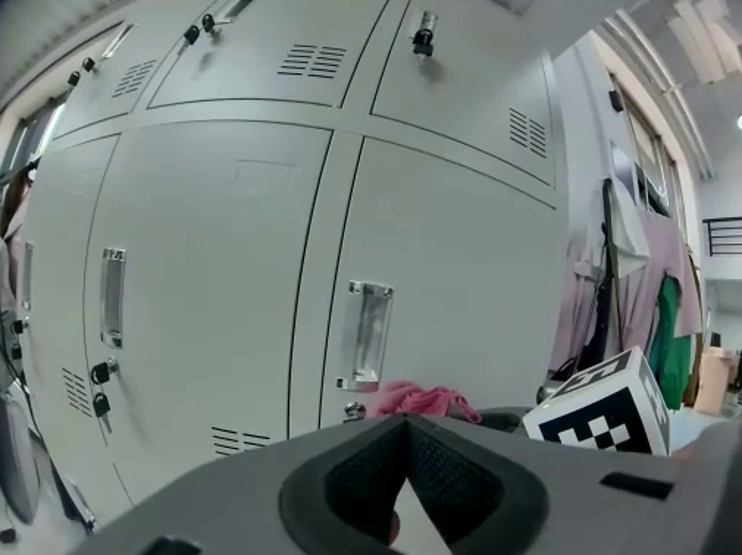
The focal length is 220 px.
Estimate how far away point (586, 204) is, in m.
0.88
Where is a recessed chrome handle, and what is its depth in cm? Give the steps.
Position in the image: (369, 300)
Opposite edges: (356, 390), (372, 283)
Apparent size = √((372 − 356)² + (390 − 283)²) = 108 px
Real size ≈ 10.7 cm
Depth = focal length × real size ÷ apparent size = 220 × 10.7 ÷ 108 = 21.8 cm
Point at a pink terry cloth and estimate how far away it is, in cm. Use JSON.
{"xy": [401, 395], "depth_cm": 20.8}
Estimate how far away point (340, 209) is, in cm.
19.1
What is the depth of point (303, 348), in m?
0.19
